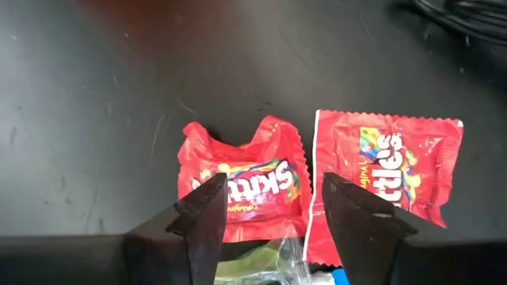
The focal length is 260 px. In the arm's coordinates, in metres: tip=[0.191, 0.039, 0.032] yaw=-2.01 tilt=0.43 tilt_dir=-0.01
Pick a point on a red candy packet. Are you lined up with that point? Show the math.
Red candy packet: at (263, 165)
Going straight down, the gripper lands at: (282, 178)
Gap right in the image ~ -0.010 m
Gap up in the image ~ 0.006 m
Image right, in the arm's axes = (cos(yaw), sin(yaw)) = (cos(-2.01), sin(-2.01)) = (-0.425, -0.905)
Image up, in the arm's axes = (-sin(yaw), cos(yaw)) = (0.905, -0.425)
Move = gap right * image right + gap up * image up = -0.010 * (-0.425, -0.905) + 0.006 * (0.905, -0.425) = (0.010, 0.007) m
Target = tip + move = (0.191, 0.039) + (0.010, 0.007) = (0.201, 0.046) m
Length of the move = sqrt(0.010**2 + 0.007**2) = 0.012 m
Lined up (within 0.02 m)? 0.012 < 0.02, so yes
